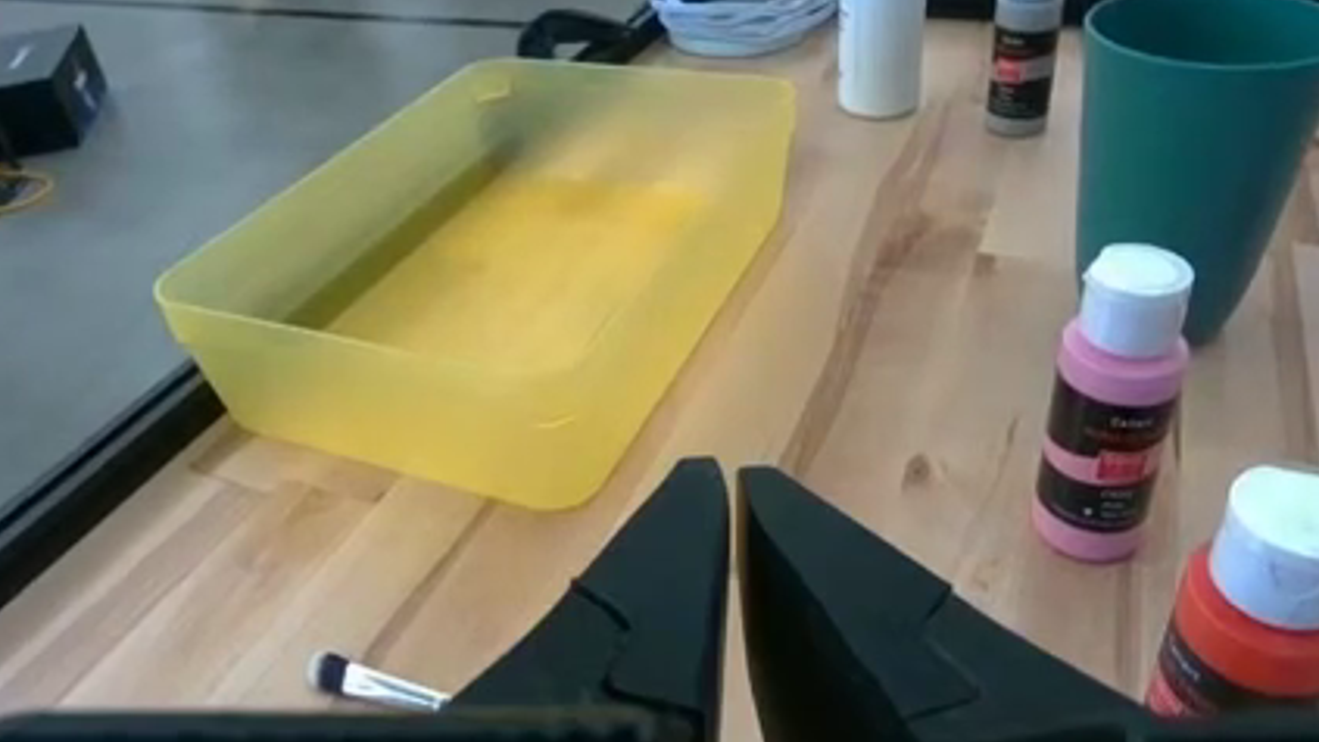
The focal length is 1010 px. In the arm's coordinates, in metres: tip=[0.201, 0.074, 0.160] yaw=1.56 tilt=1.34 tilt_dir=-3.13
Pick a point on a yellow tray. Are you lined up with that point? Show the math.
Yellow tray: pixel (487, 272)
Where the gripper would land, going straight down: below the image
Error right in the image ≈ -0.101 m
Error up in the image ≈ 0.348 m
Image right, in the arm's axes = (cos(yaw), sin(yaw)) = (cos(1.56), sin(1.56)) = (0.011, 1.000)
Image up, in the arm's axes = (-sin(yaw), cos(yaw)) = (-1.000, 0.011)
Move = error right × image right + error up × image up = -0.101 × (0.011, 1.000) + 0.348 × (-1.000, 0.011) = (-0.349, -0.097) m
Goal = tip + move = (0.201, 0.074) + (-0.349, -0.097) = (-0.148, -0.023) m
Distance to move = √((-0.349)² + (-0.097)²) = 0.362 m
Lined up (within 0.02 m)? 0.362 ≥ 0.02, so no
